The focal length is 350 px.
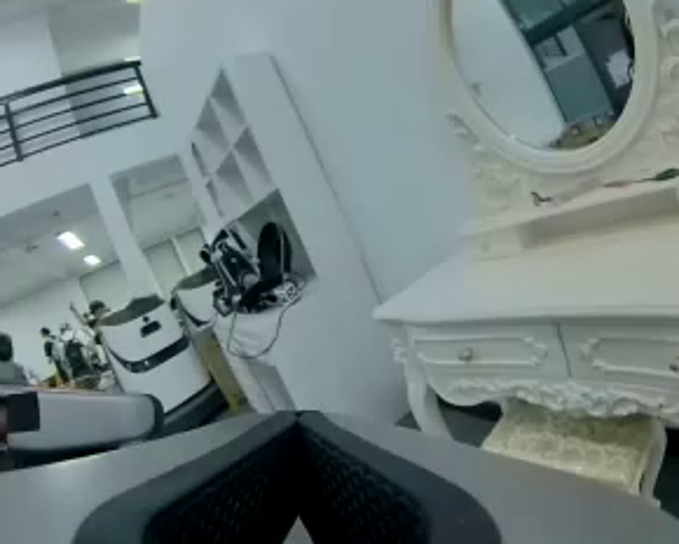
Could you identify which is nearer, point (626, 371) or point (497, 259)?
point (626, 371)

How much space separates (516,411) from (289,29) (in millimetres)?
1568

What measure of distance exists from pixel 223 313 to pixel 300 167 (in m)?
0.919

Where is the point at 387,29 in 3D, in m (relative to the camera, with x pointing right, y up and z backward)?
(0.162, 0.753, -0.956)

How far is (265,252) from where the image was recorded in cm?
200.6

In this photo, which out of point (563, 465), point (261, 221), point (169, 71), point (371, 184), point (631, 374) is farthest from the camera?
point (169, 71)

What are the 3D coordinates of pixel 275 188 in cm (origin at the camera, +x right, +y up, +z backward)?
(-27.7, 35.7, -147.4)

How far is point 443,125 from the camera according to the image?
3.218ft

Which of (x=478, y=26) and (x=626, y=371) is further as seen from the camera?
(x=478, y=26)

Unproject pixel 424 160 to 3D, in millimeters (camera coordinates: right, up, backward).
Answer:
(279, 354, -1092)

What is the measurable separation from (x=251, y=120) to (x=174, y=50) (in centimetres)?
166.1

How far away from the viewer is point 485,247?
91.2 cm

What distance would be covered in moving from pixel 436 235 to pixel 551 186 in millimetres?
440

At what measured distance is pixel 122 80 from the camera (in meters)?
3.213

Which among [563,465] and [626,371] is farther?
[563,465]

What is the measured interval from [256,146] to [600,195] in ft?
4.414

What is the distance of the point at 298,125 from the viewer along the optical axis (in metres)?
1.464

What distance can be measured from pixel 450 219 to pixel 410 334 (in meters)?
0.445

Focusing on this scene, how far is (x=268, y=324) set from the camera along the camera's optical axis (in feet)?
4.789

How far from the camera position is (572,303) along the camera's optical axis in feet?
1.759

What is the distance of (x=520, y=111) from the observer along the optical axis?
0.807 metres

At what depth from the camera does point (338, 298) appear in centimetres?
152.9

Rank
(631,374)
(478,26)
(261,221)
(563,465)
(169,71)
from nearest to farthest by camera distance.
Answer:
(631,374)
(563,465)
(478,26)
(261,221)
(169,71)
